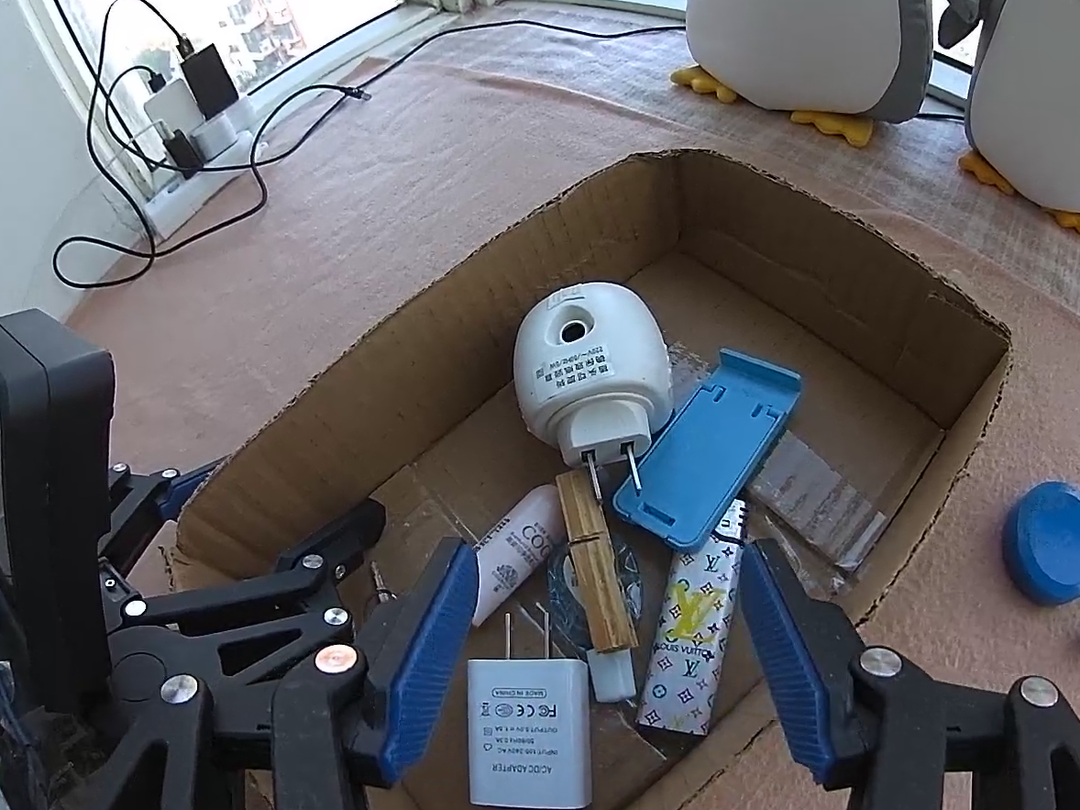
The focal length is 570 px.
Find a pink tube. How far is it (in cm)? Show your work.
Location: (518, 547)
Opposite edges: (490, 531), (531, 573)
Span in pixels = √((531 - 490)² + (573 - 531)²) = 59 px
True span ≈ 1.9 cm
Distance from the camera = focal length · true span / span in pixels = 570 · 1.9 / 59 = 18.4 cm
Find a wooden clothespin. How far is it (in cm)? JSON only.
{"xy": [598, 567], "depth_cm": 16.4}
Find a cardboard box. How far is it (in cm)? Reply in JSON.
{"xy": [986, 400], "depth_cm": 15.1}
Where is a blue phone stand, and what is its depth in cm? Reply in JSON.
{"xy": [710, 450], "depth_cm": 19.6}
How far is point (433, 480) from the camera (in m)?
0.219
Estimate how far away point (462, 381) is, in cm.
22.3
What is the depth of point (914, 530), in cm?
13.5
